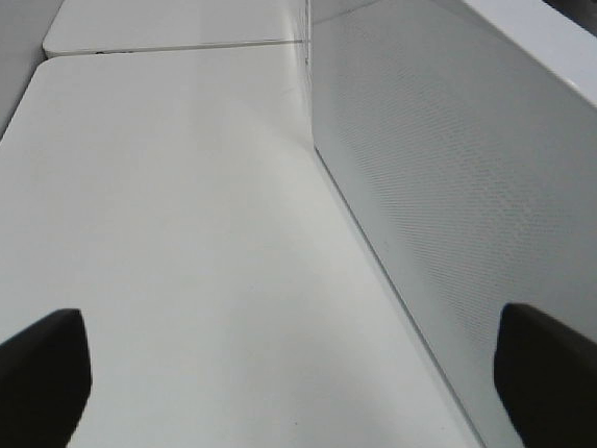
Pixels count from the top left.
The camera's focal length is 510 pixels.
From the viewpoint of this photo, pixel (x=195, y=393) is 37.1 cm away.
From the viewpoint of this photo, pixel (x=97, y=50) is 67.1 cm away.
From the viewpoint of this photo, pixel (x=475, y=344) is 32.2 cm away.
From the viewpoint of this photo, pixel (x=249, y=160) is 52.7 cm away.
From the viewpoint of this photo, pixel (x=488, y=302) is 29.1 cm away.
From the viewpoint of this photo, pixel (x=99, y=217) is 48.3 cm away.
